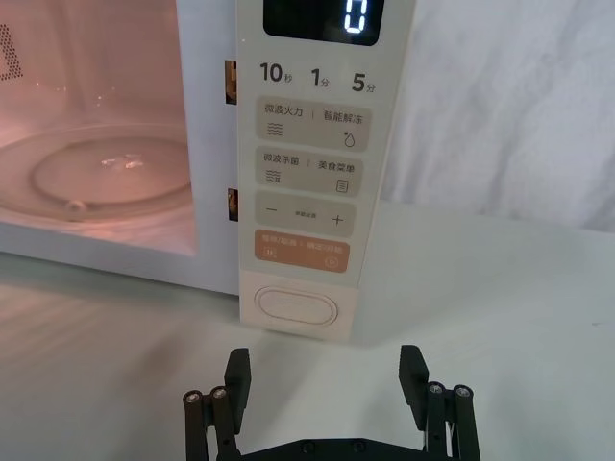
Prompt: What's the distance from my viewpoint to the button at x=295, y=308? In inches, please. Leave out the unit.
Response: 10.4

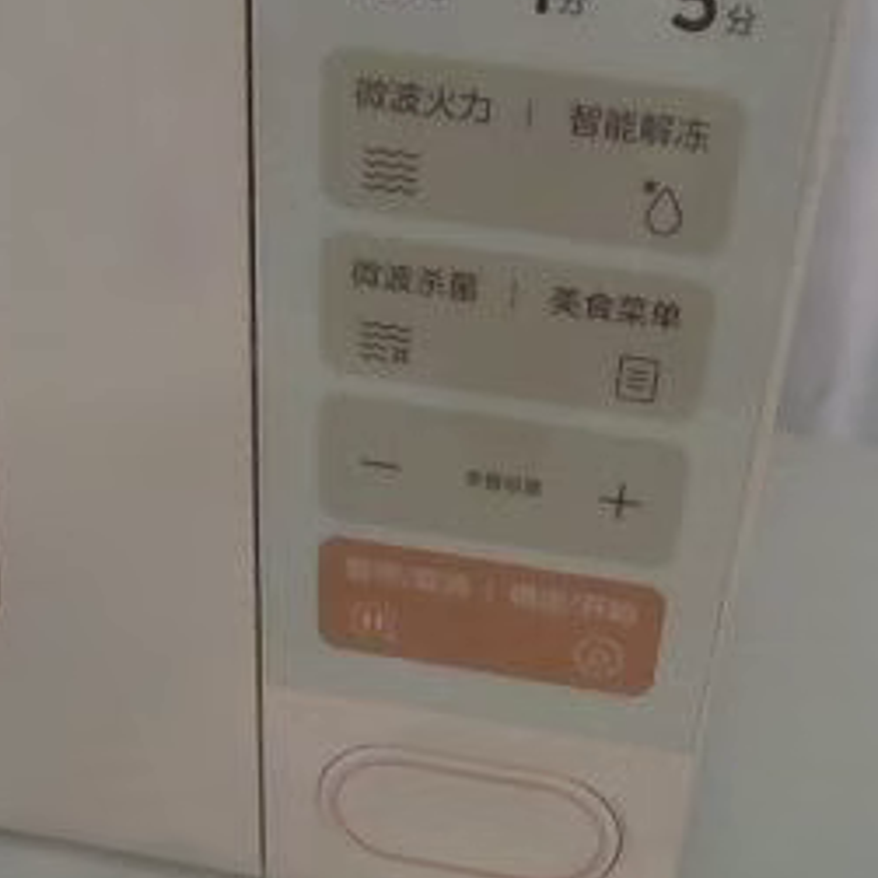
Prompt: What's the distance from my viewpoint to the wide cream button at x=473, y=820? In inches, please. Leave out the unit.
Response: 10.3

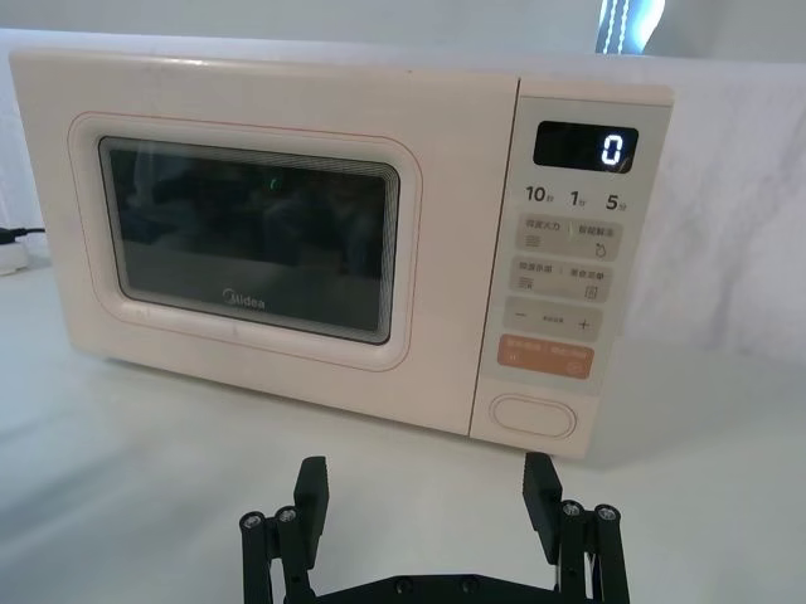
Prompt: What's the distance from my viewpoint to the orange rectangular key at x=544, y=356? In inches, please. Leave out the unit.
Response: 12.7

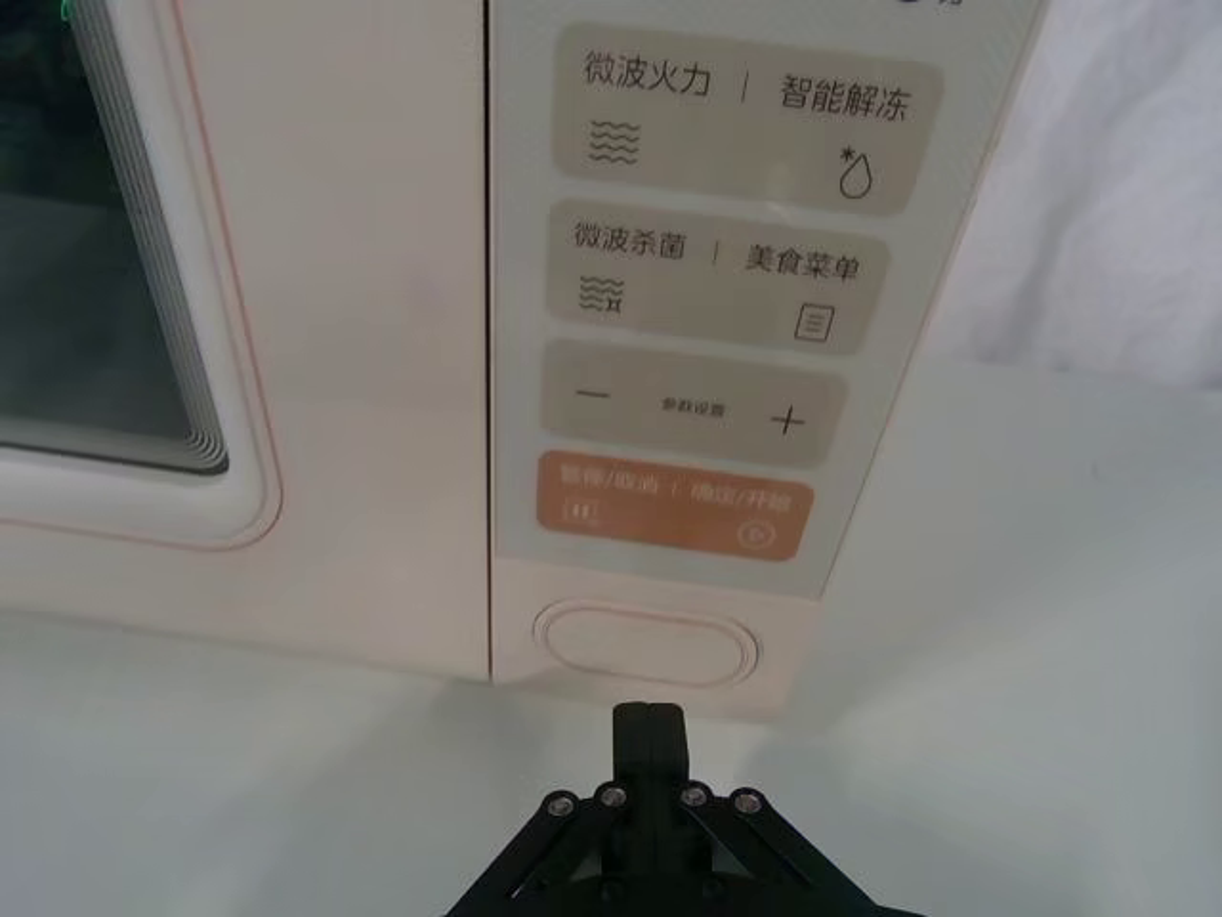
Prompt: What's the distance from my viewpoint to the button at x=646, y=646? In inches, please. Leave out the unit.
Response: 7.7

